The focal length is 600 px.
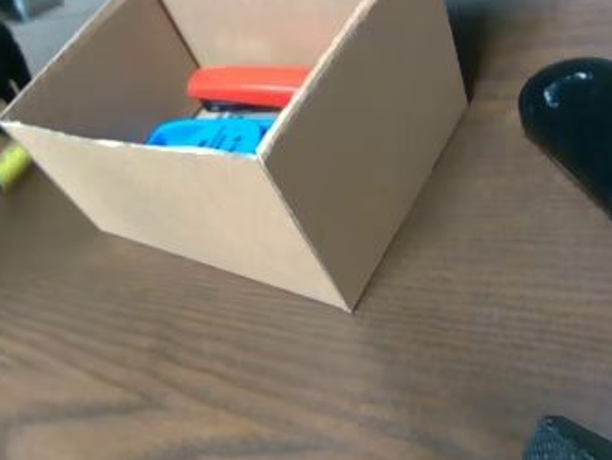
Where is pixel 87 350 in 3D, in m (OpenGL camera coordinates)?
(-0.120, -0.066, -0.313)

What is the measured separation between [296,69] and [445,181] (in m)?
0.11

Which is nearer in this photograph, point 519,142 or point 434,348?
point 434,348

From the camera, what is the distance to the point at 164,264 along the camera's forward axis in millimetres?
335

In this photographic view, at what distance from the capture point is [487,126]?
31.1 cm

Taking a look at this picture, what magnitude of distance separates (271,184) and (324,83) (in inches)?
1.65

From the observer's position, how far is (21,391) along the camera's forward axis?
31.2 centimetres

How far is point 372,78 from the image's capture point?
242 mm

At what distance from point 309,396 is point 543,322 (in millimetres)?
95

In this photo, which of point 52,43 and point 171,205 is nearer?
point 171,205

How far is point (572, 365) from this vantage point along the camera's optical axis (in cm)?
22.1

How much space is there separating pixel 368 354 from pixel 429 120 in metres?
0.11

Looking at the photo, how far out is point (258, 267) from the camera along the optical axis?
11.23 inches

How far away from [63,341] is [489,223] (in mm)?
234

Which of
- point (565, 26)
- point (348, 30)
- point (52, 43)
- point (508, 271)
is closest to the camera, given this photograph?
point (348, 30)

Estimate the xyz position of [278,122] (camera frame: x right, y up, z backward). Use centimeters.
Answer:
(-1.0, 3.7, -20.5)

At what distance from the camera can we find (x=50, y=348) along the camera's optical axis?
12.78 inches

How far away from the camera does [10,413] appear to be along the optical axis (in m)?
0.30

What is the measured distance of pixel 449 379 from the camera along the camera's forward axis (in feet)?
0.77

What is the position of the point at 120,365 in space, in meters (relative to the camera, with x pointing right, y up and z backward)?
(-0.096, -0.070, -0.298)

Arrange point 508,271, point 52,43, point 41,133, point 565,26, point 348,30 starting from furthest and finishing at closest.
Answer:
point 52,43, point 565,26, point 41,133, point 508,271, point 348,30

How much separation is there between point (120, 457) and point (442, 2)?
0.25 metres

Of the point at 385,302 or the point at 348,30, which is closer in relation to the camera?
the point at 348,30
